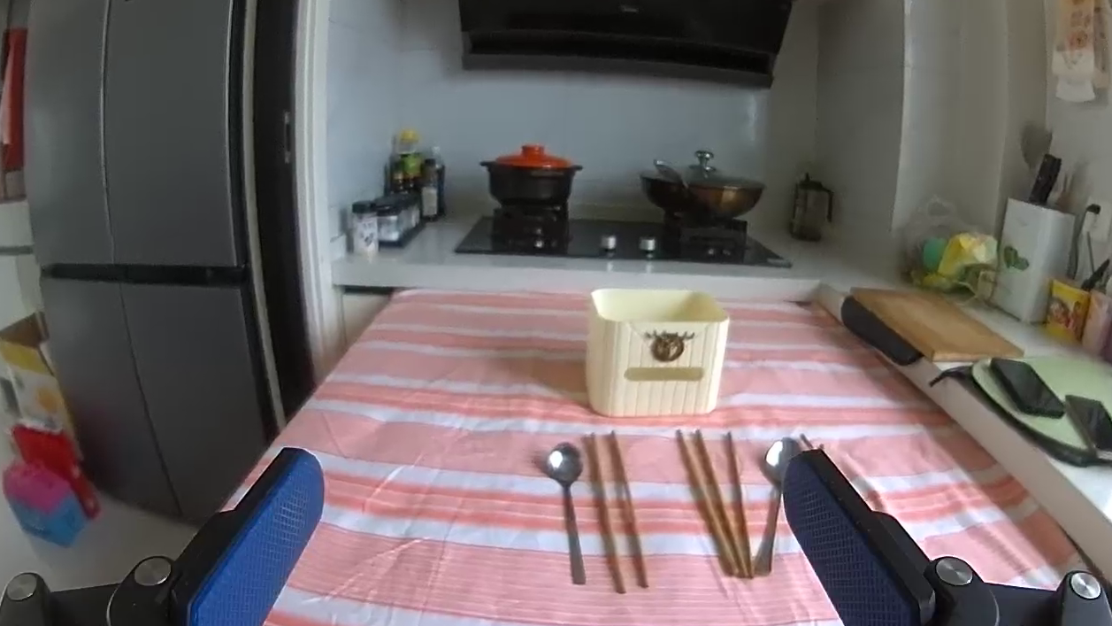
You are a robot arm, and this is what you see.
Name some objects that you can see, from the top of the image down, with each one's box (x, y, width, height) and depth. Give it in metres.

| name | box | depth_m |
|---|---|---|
| black pot | [482, 144, 99, 61] | 1.255 |
| black pot | [641, 151, 123, 69] | 1.199 |
| black gas stove | [456, 205, 335, 63] | 1.304 |
| wooden cutting board | [852, 289, 171, 73] | 0.738 |
| cream plastic basket | [586, 289, 143, 128] | 0.630 |
| metal spoon | [754, 437, 48, 139] | 0.561 |
| metal spoon | [542, 443, 45, 141] | 0.555 |

